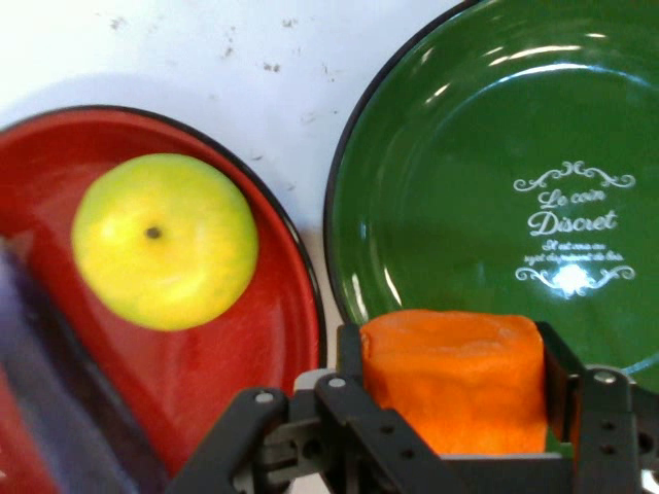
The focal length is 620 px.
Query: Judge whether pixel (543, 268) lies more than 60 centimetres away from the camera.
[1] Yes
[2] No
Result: 2
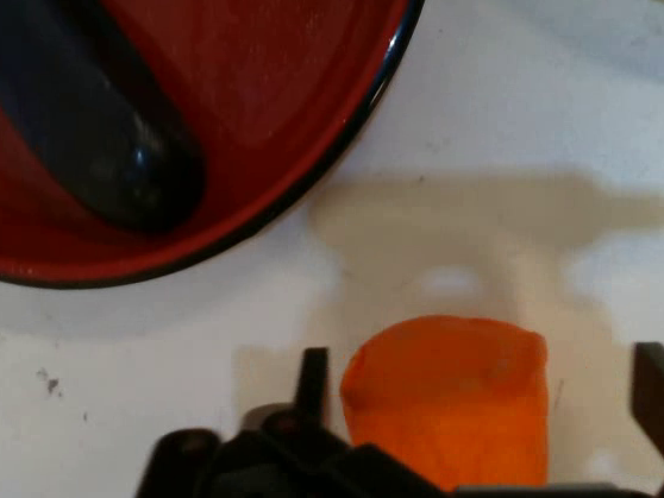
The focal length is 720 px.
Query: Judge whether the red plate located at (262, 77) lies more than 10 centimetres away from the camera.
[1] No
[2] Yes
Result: 2
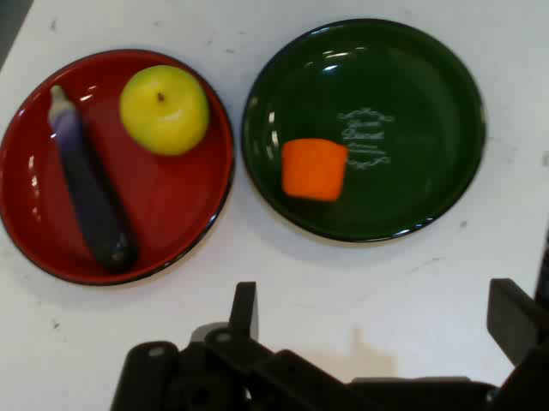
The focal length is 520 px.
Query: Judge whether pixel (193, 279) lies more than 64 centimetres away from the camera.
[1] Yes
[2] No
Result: 2
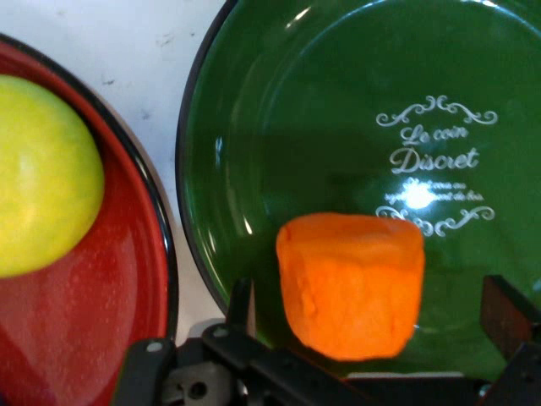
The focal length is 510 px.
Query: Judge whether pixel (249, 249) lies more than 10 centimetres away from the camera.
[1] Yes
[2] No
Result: 1
